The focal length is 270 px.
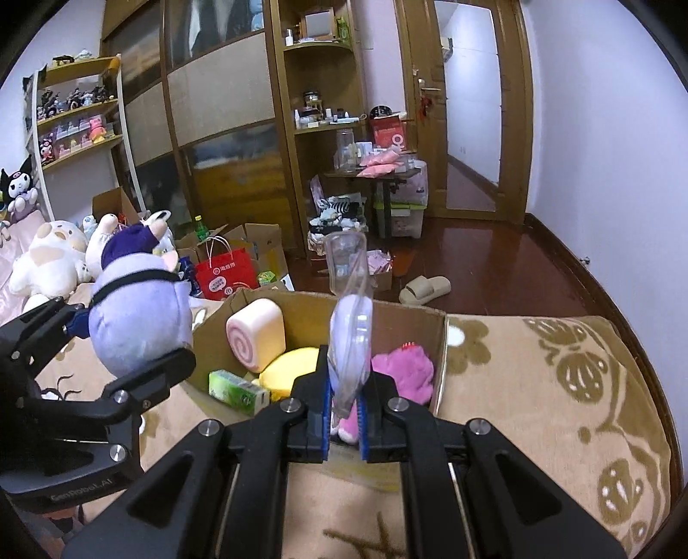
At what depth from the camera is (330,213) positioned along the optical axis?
125.5cm

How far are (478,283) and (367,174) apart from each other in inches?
29.07

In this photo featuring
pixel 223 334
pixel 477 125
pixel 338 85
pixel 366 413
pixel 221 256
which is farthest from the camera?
pixel 477 125

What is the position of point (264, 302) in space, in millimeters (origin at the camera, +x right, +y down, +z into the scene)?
(-89, 19, 292)

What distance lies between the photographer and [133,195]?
1.314m

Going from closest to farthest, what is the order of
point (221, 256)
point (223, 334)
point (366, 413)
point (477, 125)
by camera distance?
1. point (366, 413)
2. point (223, 334)
3. point (221, 256)
4. point (477, 125)

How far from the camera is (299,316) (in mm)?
300

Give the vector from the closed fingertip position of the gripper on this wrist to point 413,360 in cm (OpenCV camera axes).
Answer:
(6.5, 3.4, 10.5)

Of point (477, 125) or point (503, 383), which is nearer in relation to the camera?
point (503, 383)

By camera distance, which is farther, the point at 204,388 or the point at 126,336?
the point at 204,388

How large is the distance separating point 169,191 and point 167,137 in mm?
429

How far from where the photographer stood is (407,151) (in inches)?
54.82

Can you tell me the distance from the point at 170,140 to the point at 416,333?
1621mm

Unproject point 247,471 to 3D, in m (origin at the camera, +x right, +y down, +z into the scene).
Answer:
(-0.023, 0.044, 0.048)

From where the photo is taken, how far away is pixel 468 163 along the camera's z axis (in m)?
1.568

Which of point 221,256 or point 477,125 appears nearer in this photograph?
point 221,256

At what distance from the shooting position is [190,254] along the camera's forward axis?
1.036 m

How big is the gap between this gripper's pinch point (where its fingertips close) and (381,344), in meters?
0.155

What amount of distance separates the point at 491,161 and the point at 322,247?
1358 mm

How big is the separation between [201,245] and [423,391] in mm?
1110

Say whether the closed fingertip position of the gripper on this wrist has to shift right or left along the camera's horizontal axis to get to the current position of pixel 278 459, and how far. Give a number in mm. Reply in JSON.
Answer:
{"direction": "left", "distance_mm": 17}

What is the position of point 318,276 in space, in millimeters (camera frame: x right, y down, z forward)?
(-121, -44, 1286)

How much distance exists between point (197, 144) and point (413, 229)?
1.362 m

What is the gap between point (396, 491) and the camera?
0.604 ft

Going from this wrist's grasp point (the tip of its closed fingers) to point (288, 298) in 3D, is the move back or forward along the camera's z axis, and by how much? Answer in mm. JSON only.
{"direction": "forward", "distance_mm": 160}

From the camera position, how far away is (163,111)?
100.9 cm

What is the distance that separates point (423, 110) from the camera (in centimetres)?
135.6
